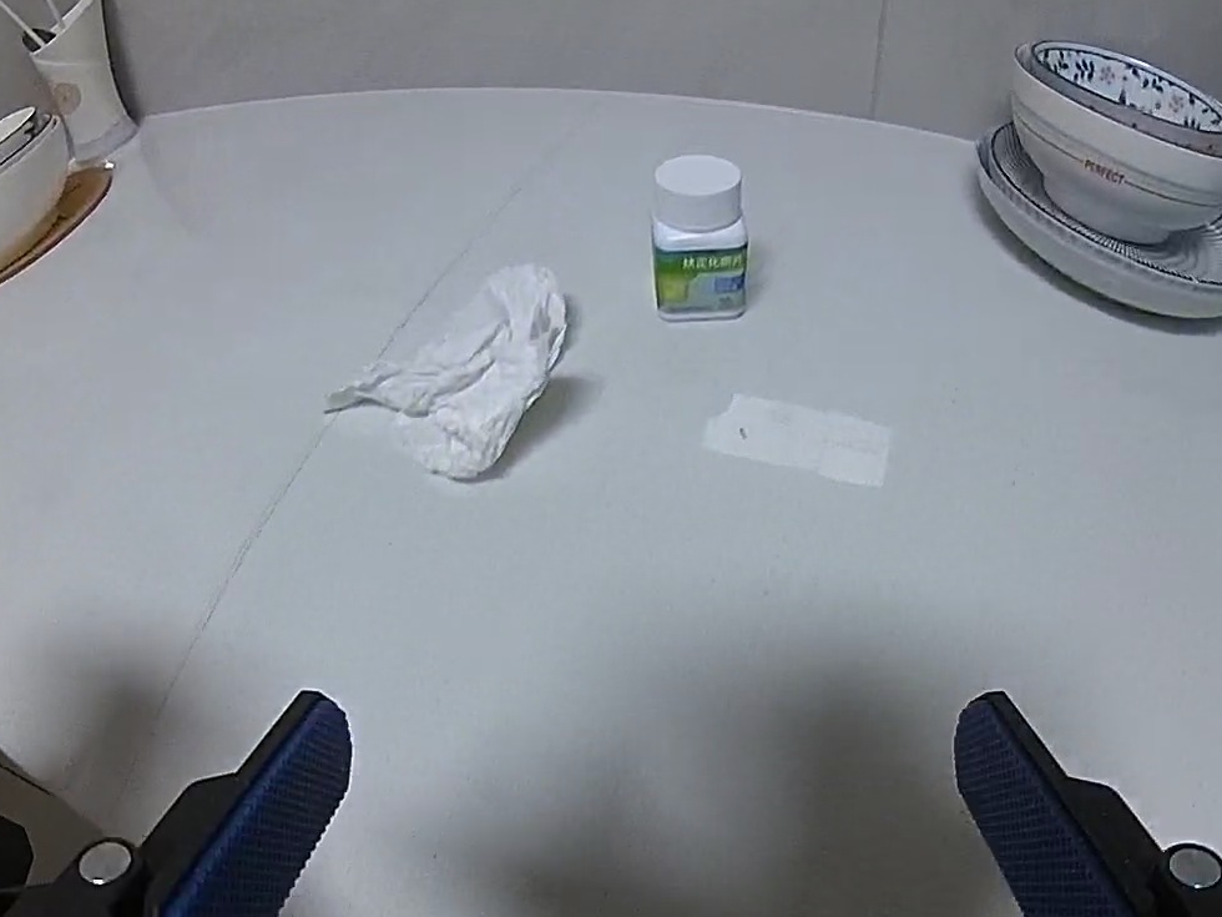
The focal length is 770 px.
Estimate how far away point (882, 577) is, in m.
0.26
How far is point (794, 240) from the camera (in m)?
0.38
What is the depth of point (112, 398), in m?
0.34
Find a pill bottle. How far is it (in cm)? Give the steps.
Location: (698, 242)
Edge pixels: (651, 238), (748, 238)
Size in the image = 748 - 651 = 97 px
Real size ≈ 4.1 cm
Depth = focal length * real size / size in the image = 770 * 4.1 / 97 = 32.5 cm
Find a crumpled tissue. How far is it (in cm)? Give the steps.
Location: (465, 386)
Edge pixels: (399, 442), (568, 313)
Size in the image = sqrt((568 - 399)^2 + (442 - 313)^2) = 213 px
Real size ≈ 9.0 cm
Depth = focal length * real size / size in the image = 770 * 9.0 / 213 = 32.5 cm
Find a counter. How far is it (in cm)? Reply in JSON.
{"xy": [892, 629], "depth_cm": 24.4}
